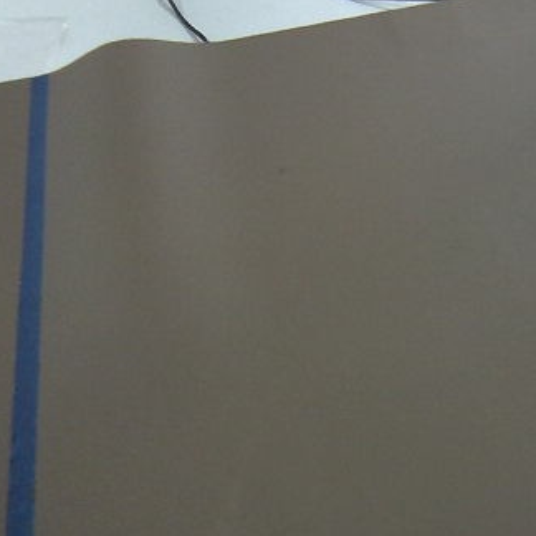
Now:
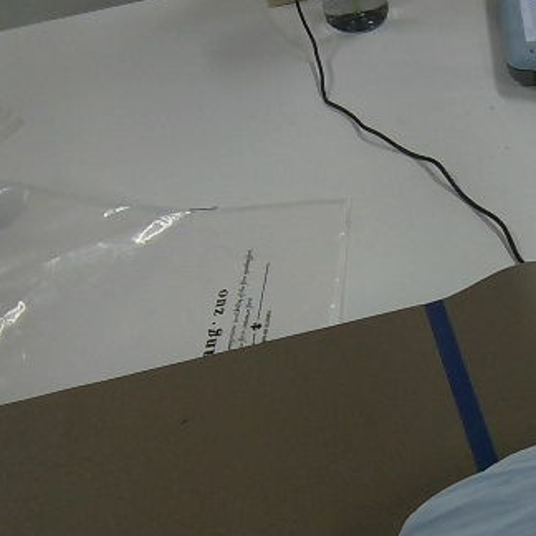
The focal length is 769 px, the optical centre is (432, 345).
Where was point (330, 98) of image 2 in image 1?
out of view
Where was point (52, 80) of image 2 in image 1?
out of view
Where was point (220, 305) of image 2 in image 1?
out of view
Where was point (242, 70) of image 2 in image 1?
out of view
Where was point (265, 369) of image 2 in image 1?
out of view
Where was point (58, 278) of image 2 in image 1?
out of view
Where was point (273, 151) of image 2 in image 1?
out of view
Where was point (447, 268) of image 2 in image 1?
hidden
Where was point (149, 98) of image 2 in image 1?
out of view
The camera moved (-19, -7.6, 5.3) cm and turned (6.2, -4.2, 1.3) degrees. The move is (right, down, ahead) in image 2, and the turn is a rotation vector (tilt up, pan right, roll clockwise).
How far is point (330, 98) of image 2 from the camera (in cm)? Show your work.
In image 1: out of view, so can't triangulate
Estimated depth ≈ 73.8 cm
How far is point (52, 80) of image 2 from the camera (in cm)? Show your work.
In image 1: out of view, so can't triangulate
Estimated depth ≈ 81.5 cm
